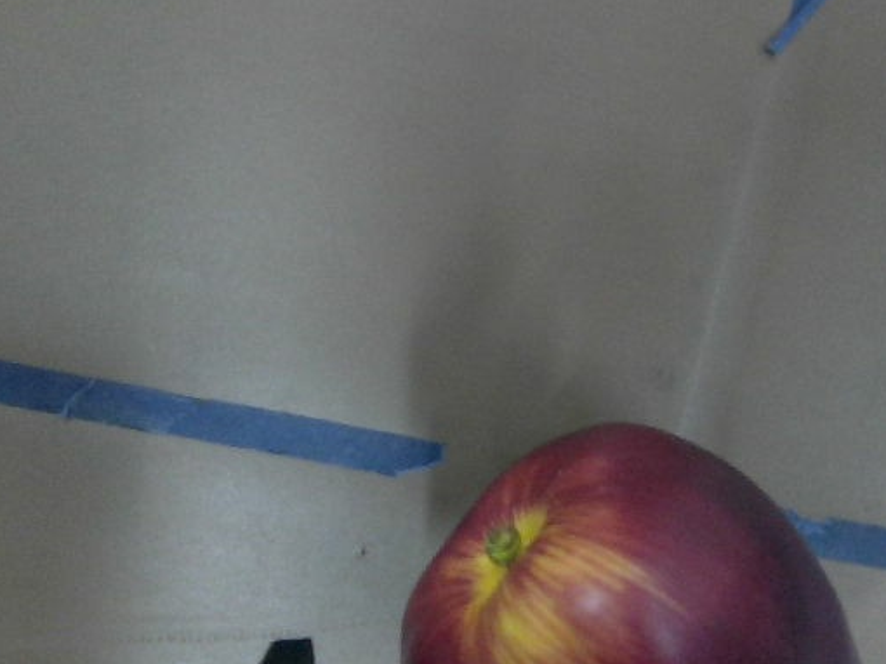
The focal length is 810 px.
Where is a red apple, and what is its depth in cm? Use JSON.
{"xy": [624, 617], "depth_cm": 11.9}
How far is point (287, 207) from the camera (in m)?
0.17
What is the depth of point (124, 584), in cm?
18.6
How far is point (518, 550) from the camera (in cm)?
13.2
